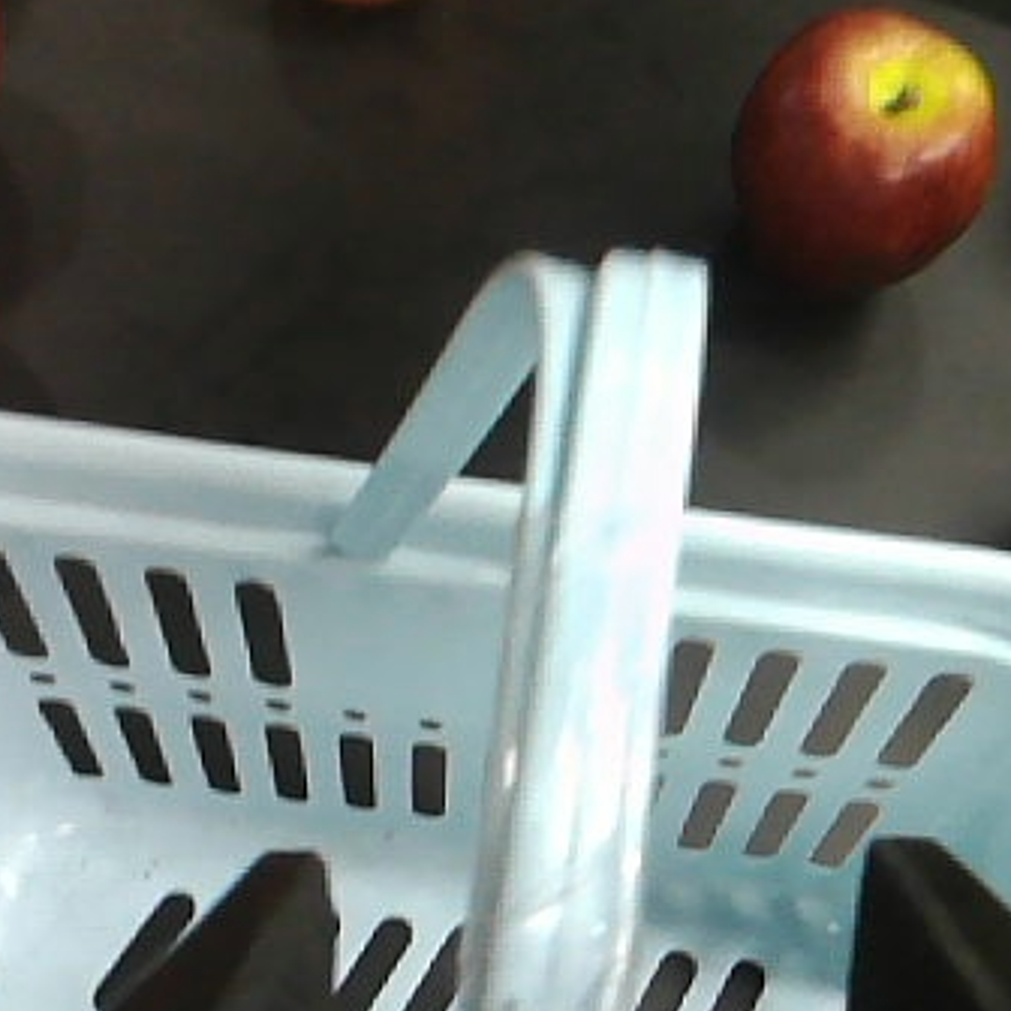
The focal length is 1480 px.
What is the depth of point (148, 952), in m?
0.368
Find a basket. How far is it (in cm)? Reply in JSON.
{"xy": [16, 675], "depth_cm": 31.7}
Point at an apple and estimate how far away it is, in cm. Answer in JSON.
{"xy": [865, 127], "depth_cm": 41.6}
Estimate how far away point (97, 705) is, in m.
0.331
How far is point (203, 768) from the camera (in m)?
0.359
